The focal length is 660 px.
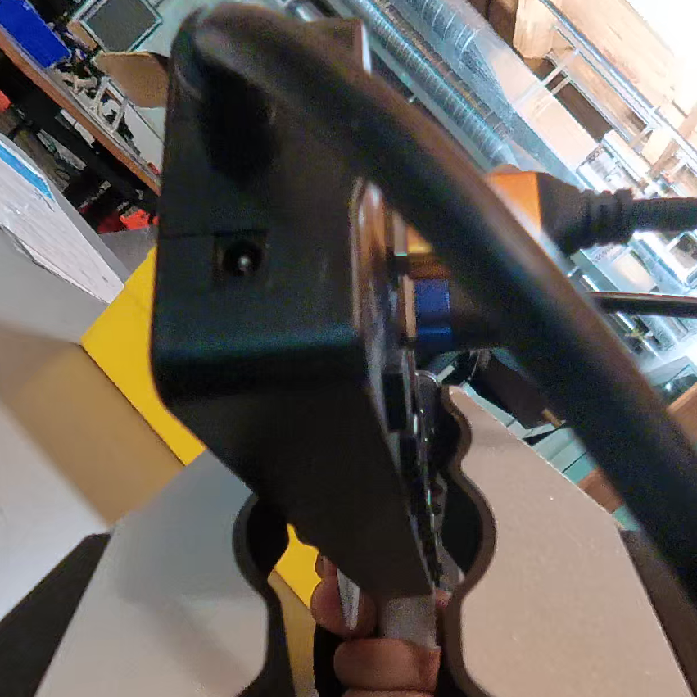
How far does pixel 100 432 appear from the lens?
376 mm

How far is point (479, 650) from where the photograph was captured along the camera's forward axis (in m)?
0.070

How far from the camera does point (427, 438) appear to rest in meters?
0.134

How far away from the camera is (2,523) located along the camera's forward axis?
23.9 centimetres

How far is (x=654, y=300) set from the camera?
160mm

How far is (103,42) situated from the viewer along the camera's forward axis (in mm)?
3520

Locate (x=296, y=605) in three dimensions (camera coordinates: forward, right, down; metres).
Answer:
(0.401, -0.034, 0.169)

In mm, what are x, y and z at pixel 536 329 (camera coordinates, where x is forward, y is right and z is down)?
(45, 13, -1)

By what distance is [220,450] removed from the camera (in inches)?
3.07

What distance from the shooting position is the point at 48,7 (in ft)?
11.013

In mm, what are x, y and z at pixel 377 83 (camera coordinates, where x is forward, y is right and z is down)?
(59, 2, -21)

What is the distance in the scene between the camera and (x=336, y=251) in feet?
0.224
